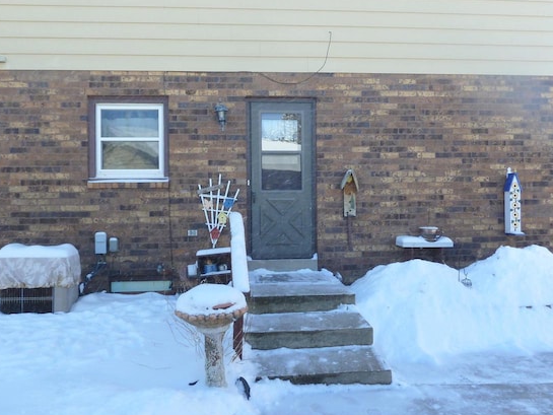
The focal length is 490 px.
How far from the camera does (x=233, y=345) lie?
4194 millimetres

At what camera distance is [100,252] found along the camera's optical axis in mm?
6007

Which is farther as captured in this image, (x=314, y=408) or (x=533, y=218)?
(x=533, y=218)

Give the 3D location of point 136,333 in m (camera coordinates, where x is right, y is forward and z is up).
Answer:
(-1.39, 4.82, -1.25)

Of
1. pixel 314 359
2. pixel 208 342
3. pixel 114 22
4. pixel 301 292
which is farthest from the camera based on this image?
pixel 114 22

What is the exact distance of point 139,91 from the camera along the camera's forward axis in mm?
6185

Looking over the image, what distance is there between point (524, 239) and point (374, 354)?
361cm

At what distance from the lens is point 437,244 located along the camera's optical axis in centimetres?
638

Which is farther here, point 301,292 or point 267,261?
point 267,261

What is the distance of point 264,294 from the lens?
4.95 metres

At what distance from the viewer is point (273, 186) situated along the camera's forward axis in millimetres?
6413

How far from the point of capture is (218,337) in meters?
3.57

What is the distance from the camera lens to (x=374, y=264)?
21.3 feet

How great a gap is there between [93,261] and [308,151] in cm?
311

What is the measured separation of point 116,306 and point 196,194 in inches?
66.2

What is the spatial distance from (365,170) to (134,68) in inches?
129

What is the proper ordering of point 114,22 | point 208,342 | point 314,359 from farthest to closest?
point 114,22, point 314,359, point 208,342

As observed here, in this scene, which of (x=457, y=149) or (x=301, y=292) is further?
(x=457, y=149)

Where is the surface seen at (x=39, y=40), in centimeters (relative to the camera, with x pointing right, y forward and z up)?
(-301, 607, 212)

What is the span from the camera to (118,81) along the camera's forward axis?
6163mm

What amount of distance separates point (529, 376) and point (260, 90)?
4.31 meters

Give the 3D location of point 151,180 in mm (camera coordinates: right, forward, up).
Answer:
(-1604, 6224, 352)

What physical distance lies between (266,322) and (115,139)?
3229 millimetres
